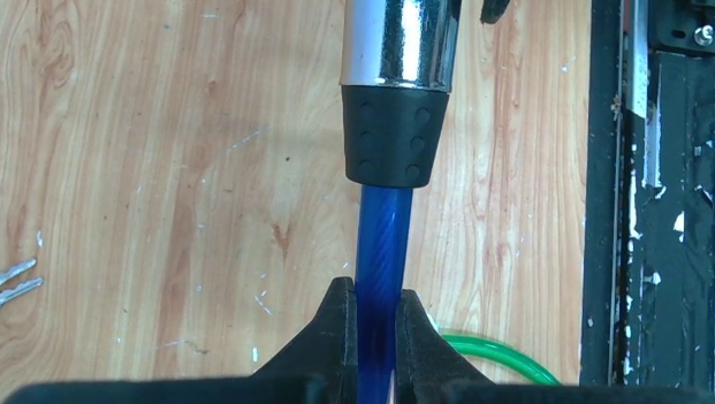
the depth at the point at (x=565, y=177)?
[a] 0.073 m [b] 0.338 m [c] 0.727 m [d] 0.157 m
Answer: b
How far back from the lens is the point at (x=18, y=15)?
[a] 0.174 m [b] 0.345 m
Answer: b
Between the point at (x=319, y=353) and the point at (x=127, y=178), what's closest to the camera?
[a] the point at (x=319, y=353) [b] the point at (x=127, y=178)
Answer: a
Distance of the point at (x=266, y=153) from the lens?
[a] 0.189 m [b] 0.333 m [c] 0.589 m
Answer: b
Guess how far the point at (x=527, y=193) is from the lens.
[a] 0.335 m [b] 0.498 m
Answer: a
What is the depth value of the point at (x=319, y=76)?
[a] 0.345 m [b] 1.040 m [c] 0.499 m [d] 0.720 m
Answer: a
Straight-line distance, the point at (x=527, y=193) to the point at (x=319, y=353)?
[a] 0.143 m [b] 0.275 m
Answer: b
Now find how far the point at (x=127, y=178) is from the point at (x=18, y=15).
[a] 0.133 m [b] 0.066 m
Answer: a
